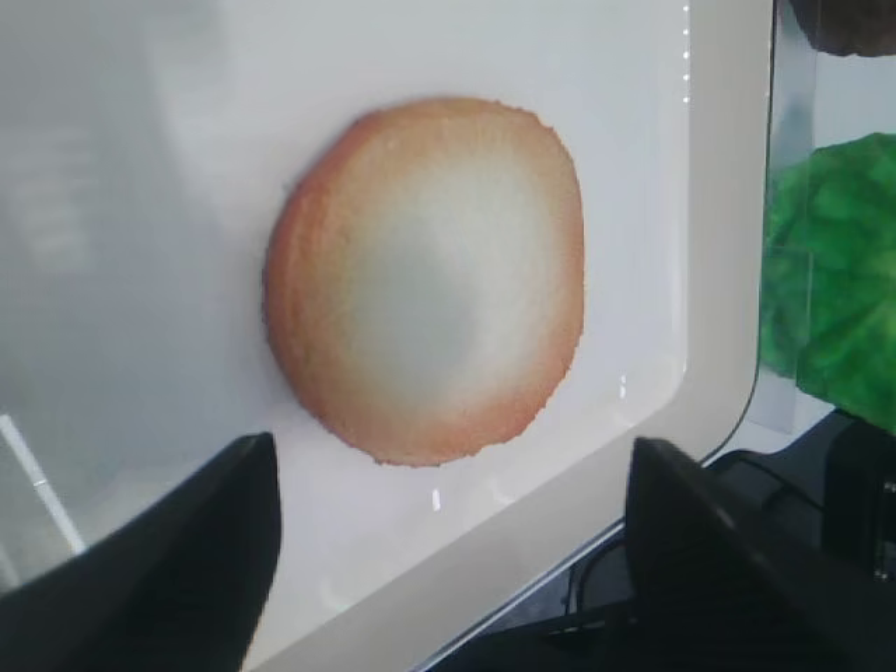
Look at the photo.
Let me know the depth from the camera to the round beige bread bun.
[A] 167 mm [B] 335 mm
A
